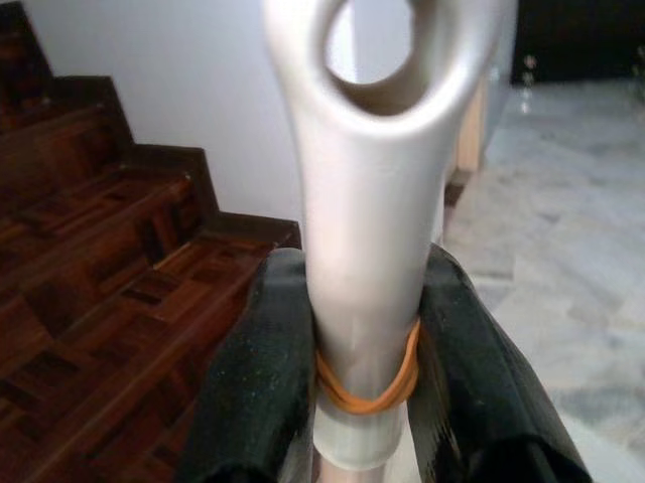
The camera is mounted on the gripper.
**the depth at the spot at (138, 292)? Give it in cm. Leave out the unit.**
86.3

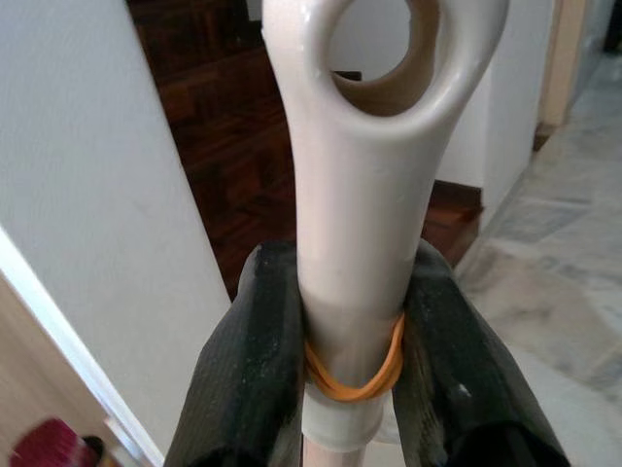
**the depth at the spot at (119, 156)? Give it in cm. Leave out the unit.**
33.4

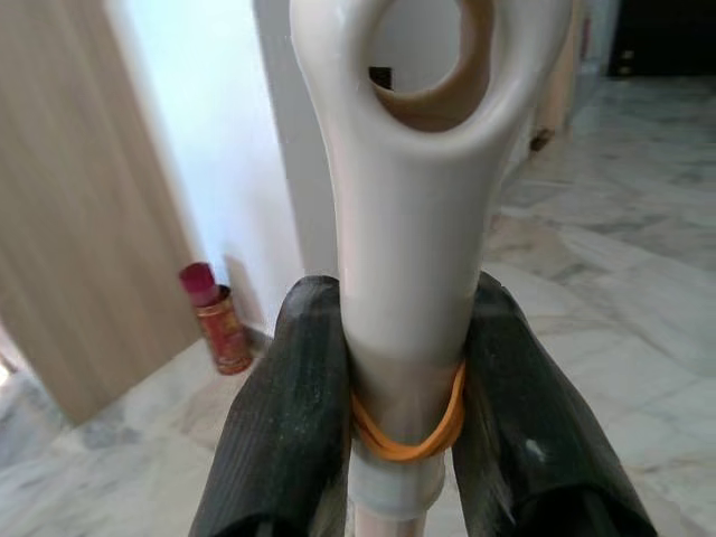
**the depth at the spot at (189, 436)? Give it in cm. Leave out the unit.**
108.7

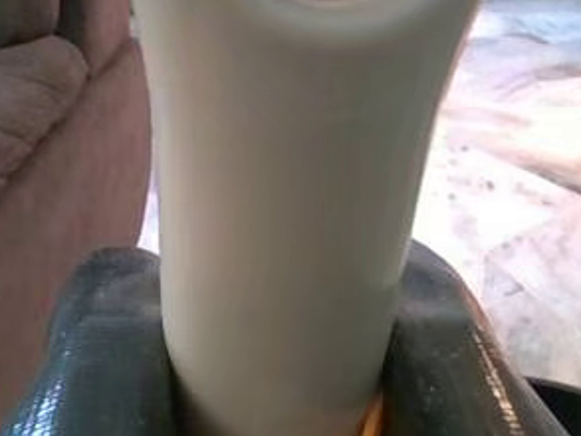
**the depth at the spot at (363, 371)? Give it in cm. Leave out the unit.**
6.9

